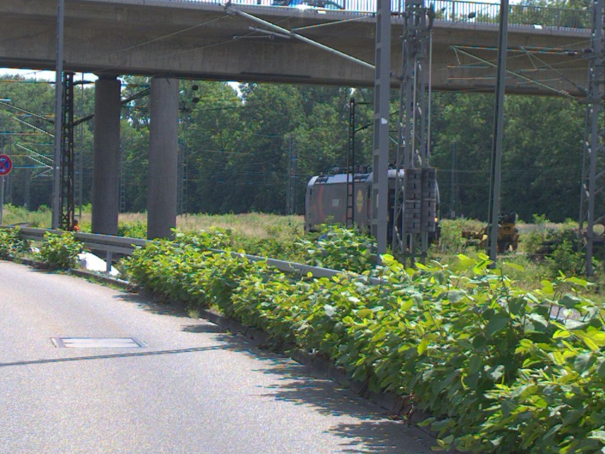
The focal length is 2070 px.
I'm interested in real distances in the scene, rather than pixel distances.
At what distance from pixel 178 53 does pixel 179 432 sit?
189ft

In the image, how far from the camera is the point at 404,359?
46.0 feet

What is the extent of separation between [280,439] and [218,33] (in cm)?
5856

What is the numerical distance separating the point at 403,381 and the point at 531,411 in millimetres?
4013

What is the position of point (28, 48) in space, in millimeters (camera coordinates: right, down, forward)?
(-8922, -5786, 67084)

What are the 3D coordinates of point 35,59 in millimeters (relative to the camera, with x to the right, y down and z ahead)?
(-9707, -6052, 75048)

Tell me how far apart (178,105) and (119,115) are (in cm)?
705

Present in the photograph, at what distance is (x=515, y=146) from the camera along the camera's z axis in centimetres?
4436

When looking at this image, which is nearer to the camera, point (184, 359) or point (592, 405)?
point (592, 405)

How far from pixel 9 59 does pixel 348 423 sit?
2427 inches

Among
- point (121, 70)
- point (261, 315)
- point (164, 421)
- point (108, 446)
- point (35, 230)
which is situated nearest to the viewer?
point (108, 446)

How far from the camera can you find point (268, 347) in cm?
2173

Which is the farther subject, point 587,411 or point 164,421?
point 164,421

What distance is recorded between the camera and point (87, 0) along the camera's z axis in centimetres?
6478

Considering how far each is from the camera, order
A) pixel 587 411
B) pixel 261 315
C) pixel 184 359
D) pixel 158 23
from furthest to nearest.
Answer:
pixel 158 23, pixel 261 315, pixel 184 359, pixel 587 411

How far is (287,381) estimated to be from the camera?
58.4 ft

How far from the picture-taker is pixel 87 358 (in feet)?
66.0

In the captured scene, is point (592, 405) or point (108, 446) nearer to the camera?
point (592, 405)

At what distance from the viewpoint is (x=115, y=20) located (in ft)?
221

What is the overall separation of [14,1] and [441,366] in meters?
52.1

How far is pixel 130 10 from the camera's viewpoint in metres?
65.9

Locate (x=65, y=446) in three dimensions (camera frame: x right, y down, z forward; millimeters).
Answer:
(-1480, 1362, 12872)

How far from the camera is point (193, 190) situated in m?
71.8
